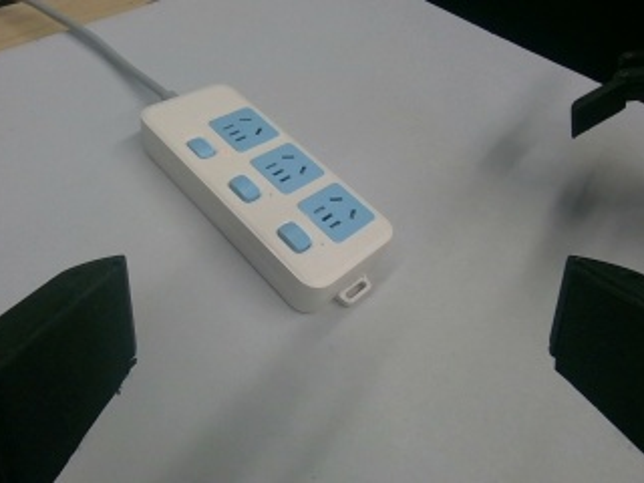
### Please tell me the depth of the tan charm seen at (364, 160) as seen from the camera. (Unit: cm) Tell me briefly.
This photo doesn't show any tan charm.

### At which pixel can you see the power strip, and how far away, in cm?
(266, 190), 25 centimetres

